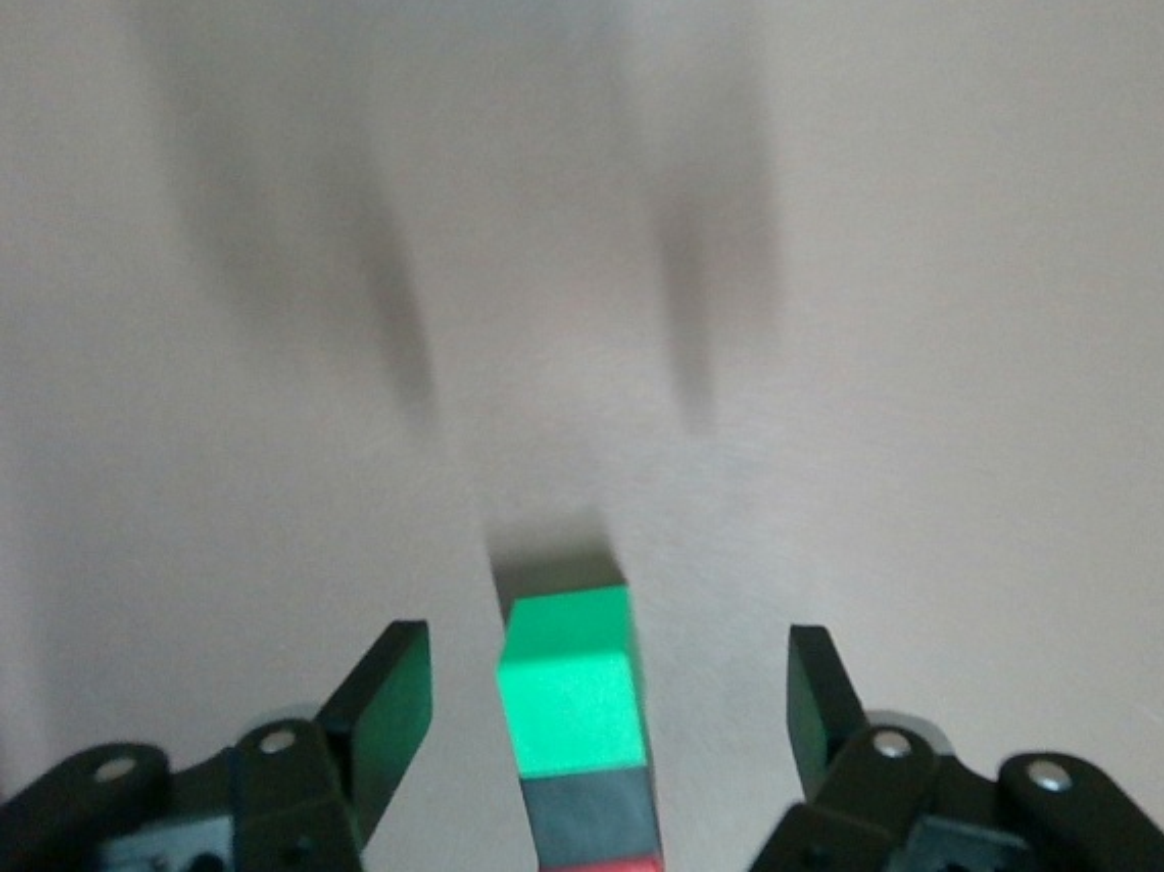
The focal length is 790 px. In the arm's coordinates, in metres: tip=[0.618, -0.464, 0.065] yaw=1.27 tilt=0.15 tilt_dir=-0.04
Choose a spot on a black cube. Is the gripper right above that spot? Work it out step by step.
Black cube: pixel (595, 819)
Where the gripper would land: (611, 644)
Offset right in the image ≈ -0.006 m
Offset up in the image ≈ -0.045 m
Image right, in the arm's axes = (cos(yaw), sin(yaw)) = (cos(1.27), sin(1.27)) = (0.296, 0.955)
Image up, in the arm's axes = (-sin(yaw), cos(yaw)) = (-0.955, 0.296)
Move = offset right * image right + offset up * image up = -0.006 * (0.296, 0.955) + (-0.045) * (-0.955, 0.296) = (0.041, -0.019) m
Target = tip + move = (0.618, -0.464) + (0.041, -0.019) = (0.659, -0.483) m
Distance to move = sqrt(0.041^2 + (-0.019)^2) = 0.045 m
Lined up (within 0.02 m)? 0.045 >= 0.02, so no
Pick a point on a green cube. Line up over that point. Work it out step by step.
Green cube: pixel (572, 697)
Where the gripper would land: (611, 644)
Offset right in the image ≈ -0.009 m
Offset up in the image ≈ -0.010 m
Image right, in the arm's axes = (cos(yaw), sin(yaw)) = (cos(1.27), sin(1.27)) = (0.296, 0.955)
Image up, in the arm's axes = (-sin(yaw), cos(yaw)) = (-0.955, 0.296)
Move = offset right * image right + offset up * image up = -0.009 * (0.296, 0.955) + (-0.010) * (-0.955, 0.296) = (0.007, -0.012) m
Target = tip + move = (0.618, -0.464) + (0.007, -0.012) = (0.625, -0.476) m
Distance to move = sqrt(0.007^2 + (-0.012)^2) = 0.014 m
Lined up before the move (within 0.02 m)? 0.014 < 0.02, so yes
